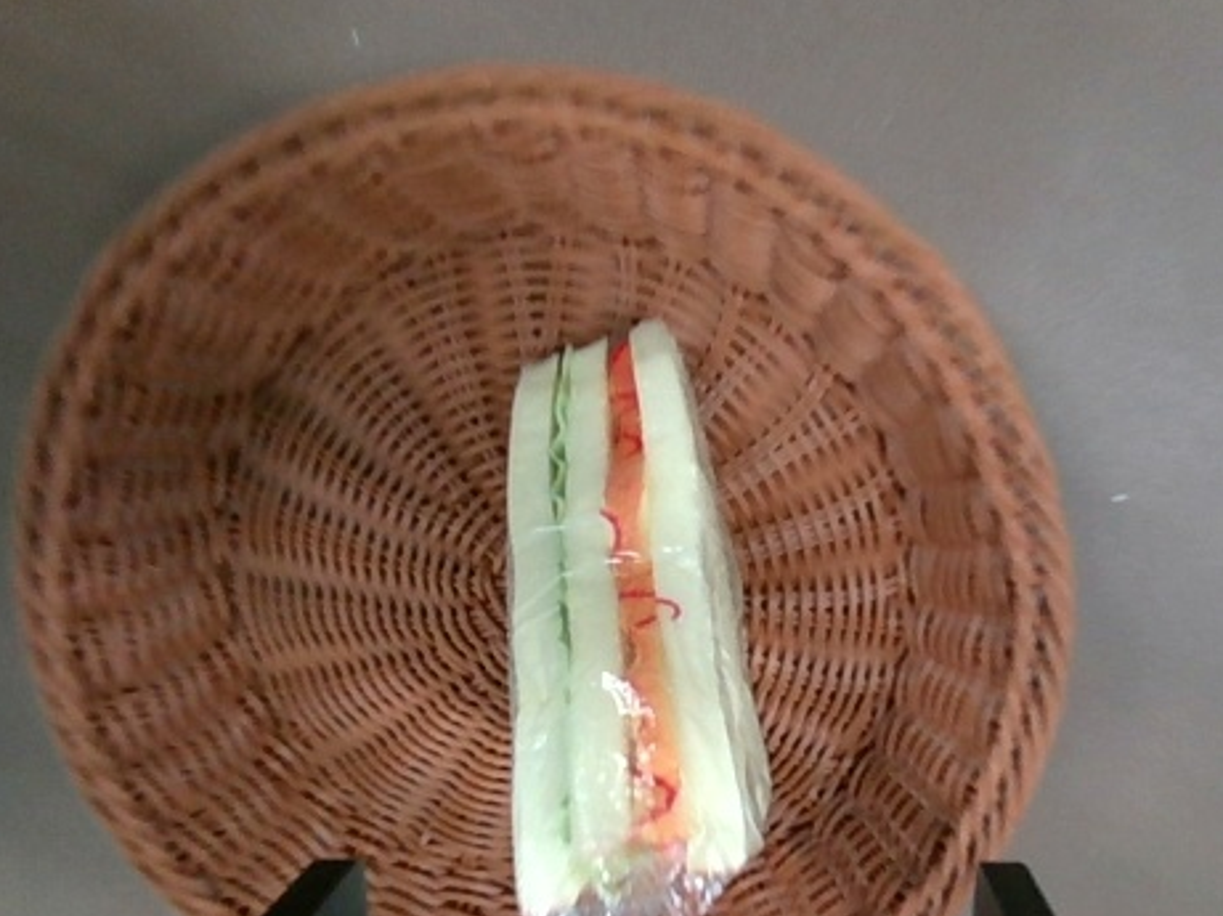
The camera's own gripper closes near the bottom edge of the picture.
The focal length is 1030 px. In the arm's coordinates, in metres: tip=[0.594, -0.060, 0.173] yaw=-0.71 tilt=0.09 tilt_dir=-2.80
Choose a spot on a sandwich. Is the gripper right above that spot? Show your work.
Sandwich: pixel (624, 641)
Spot straight below the gripper: (714, 699)
Gap right in the image ≈ -0.020 m
Gap up in the image ≈ 0.011 m
Image right, in the arm's axes = (cos(yaw), sin(yaw)) = (cos(-0.71), sin(-0.71)) = (0.758, -0.652)
Image up, in the arm's axes = (-sin(yaw), cos(yaw)) = (0.652, 0.758)
Move = gap right × image right + gap up × image up = -0.020 × (0.758, -0.652) + 0.011 × (0.652, 0.758) = (-0.008, 0.021) m
Goal = tip + move = (0.594, -0.060) + (-0.008, 0.021) = (0.586, -0.039) m
Length of the move = √((-0.008)² + 0.021²) = 0.022 m
Lined up (within 0.02 m)? 0.022 ≥ 0.02, so no
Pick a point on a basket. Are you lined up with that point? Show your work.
Basket: pixel (221, 481)
Spot straight below the gripper: (714, 699)
Gap right in the image ≈ -0.160 m
Gap up in the image ≈ 0.035 m
Image right, in the arm's axes = (cos(yaw), sin(yaw)) = (cos(-0.71), sin(-0.71)) = (0.758, -0.652)
Image up, in the arm's axes = (-sin(yaw), cos(yaw)) = (0.652, 0.758)
Move = gap right × image right + gap up × image up = -0.160 × (0.758, -0.652) + 0.035 × (0.652, 0.758) = (-0.098, 0.131) m
Goal = tip + move = (0.594, -0.060) + (-0.098, 0.131) = (0.496, 0.071) m
Length of the move = √((-0.098)² + 0.131²) = 0.164 m
Lined up (within 0.02 m)? 0.164 ≥ 0.02, so no
